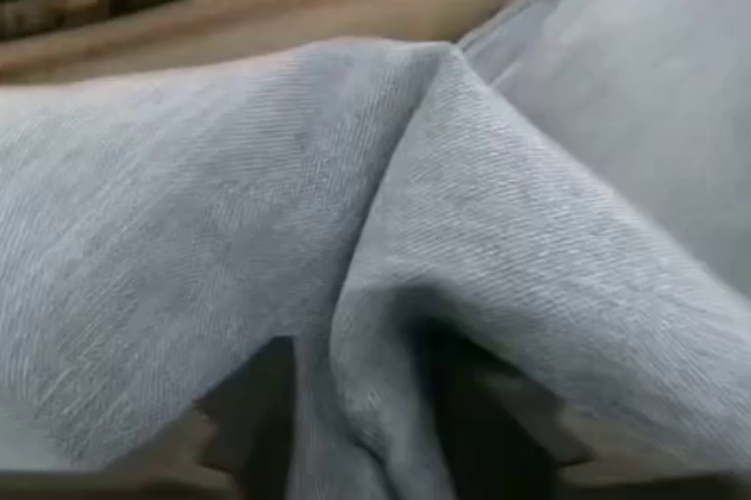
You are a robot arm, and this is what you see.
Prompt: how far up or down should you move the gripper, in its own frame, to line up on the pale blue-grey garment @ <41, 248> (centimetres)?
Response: 1.9 cm up

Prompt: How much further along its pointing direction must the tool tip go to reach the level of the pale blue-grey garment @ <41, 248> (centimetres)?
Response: Around 1.1 cm

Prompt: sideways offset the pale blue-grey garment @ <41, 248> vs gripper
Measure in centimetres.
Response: 6.6 cm to the left

